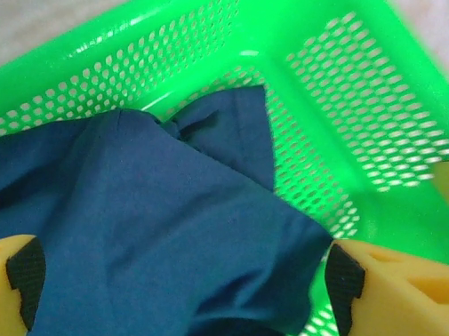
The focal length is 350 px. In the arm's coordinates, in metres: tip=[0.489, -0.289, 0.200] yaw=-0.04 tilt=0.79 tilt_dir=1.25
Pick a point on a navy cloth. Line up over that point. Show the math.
Navy cloth: at (188, 260)
Spot straight below the gripper: (117, 241)
Offset right in the image ≈ 0.042 m
Offset up in the image ≈ -0.010 m
Image right, in the arm's axes = (cos(yaw), sin(yaw)) = (cos(-0.04), sin(-0.04)) = (0.999, -0.040)
Image up, in the arm's axes = (-sin(yaw), cos(yaw)) = (0.040, 0.999)
Move = offset right * image right + offset up * image up = 0.042 * (0.999, -0.040) + (-0.010) * (0.040, 0.999) = (0.042, -0.012) m
Goal = tip + move = (0.489, -0.289) + (0.042, -0.012) = (0.531, -0.301) m
Distance to move = sqrt(0.042^2 + (-0.012)^2) = 0.044 m
Already lined up (within 0.02 m)? 0.044 >= 0.02, so no
